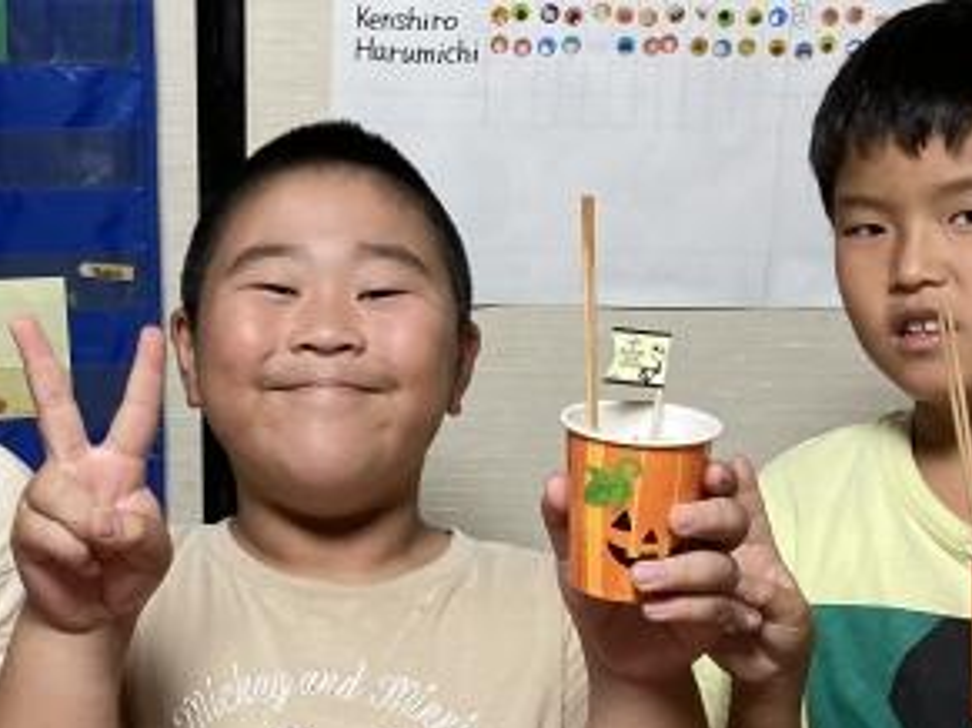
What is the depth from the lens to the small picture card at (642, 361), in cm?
120.8
